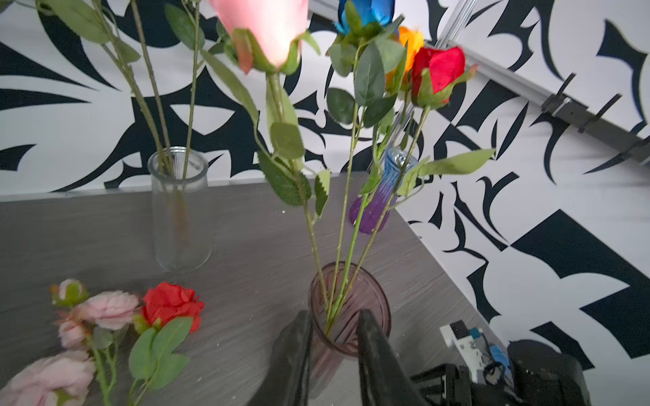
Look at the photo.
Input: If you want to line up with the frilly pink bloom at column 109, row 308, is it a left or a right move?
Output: left
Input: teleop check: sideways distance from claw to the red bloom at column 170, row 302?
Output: left by 22.8 centimetres
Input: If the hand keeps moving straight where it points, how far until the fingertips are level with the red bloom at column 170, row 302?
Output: 16.3 centimetres
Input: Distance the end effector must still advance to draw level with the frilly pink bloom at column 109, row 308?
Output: 14.3 centimetres
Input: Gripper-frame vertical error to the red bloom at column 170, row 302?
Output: down by 18.3 centimetres
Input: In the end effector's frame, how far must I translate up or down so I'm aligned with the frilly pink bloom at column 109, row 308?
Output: down by 16.7 centimetres
